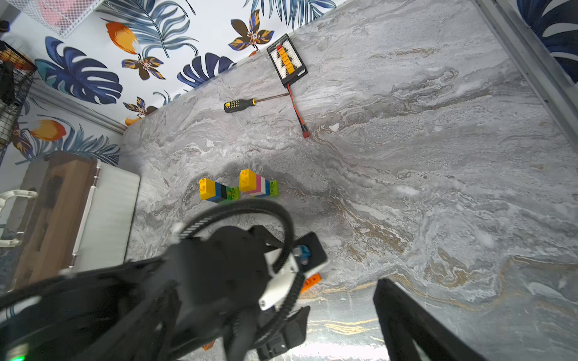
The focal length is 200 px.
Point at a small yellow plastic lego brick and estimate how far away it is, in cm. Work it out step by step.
Location: (247, 177)
Opposite edges: (247, 191), (248, 169)
Span in pixels = √((248 − 247)² + (191 − 169)²) = 22 px
Physical span ≈ 3.9 cm
Depth = focal length × physical span ÷ span in pixels = 200 × 3.9 ÷ 22 = 35.5 cm
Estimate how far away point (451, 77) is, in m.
0.37
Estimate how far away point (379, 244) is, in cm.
34.2
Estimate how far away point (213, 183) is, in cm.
44.5
